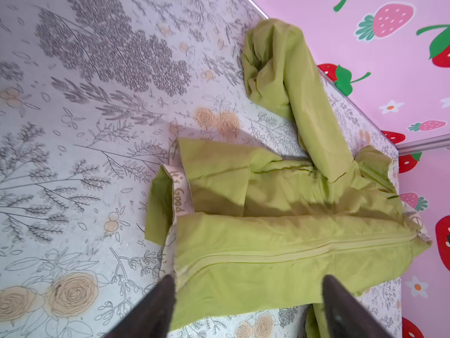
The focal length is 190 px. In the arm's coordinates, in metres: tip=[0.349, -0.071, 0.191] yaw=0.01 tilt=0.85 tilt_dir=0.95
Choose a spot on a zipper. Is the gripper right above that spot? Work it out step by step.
Zipper: at (226, 257)
Where the gripper would land: (169, 244)
Error right in the image ≈ 0.036 m
Error up in the image ≈ -0.005 m
Image right, in the arm's axes = (cos(yaw), sin(yaw)) = (cos(0.01), sin(0.01)) = (1.000, 0.010)
Image up, in the arm's axes = (-sin(yaw), cos(yaw)) = (-0.010, 1.000)
Move = error right × image right + error up × image up = 0.036 × (1.000, 0.010) + (-0.005) × (-0.010, 1.000) = (0.036, -0.005) m
New position = tip + move = (0.349, -0.071) + (0.036, -0.005) = (0.385, -0.076) m
Length of the move = √(0.036² + (-0.005)²) = 0.036 m
Lined up (within 0.02 m)? 0.036 ≥ 0.02, so no
